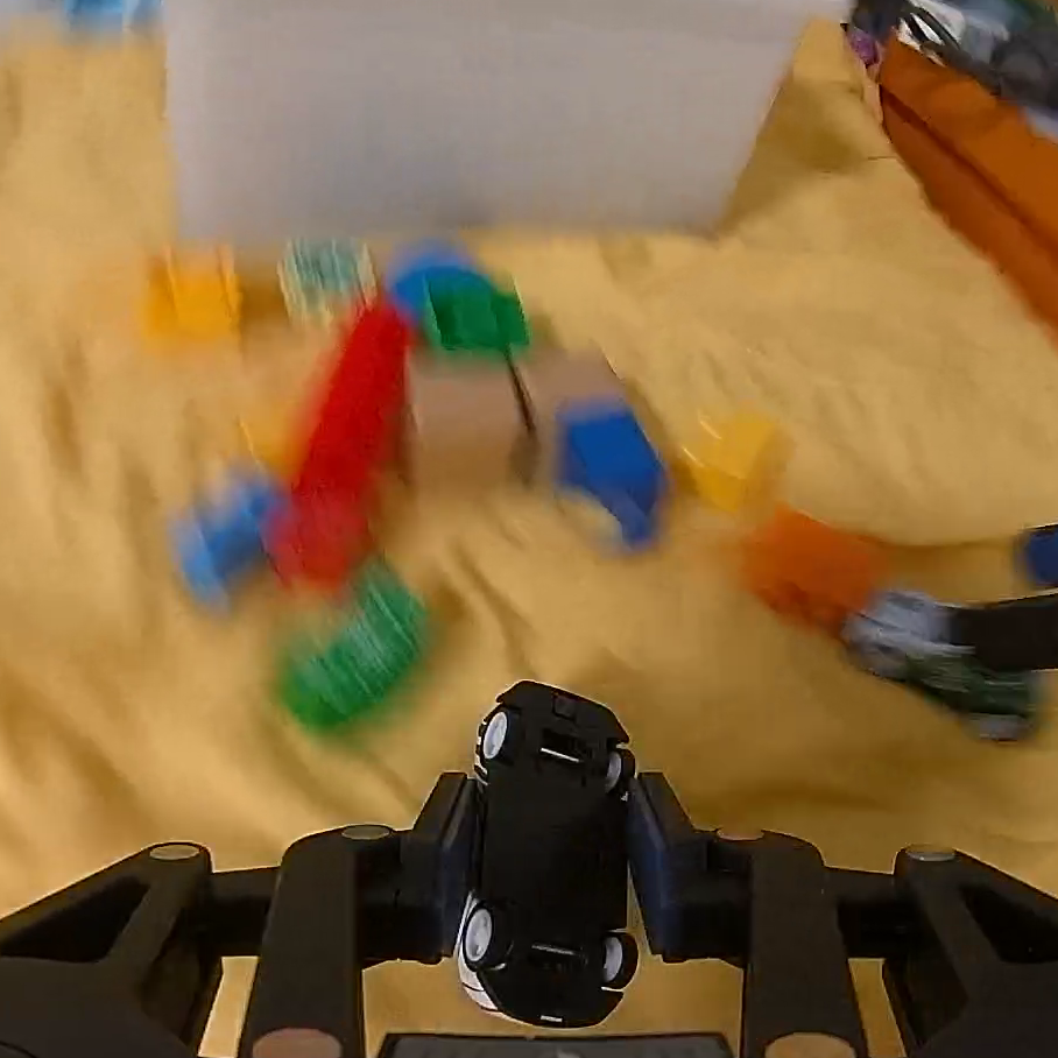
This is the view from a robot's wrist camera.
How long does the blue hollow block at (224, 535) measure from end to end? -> 3.3 cm.
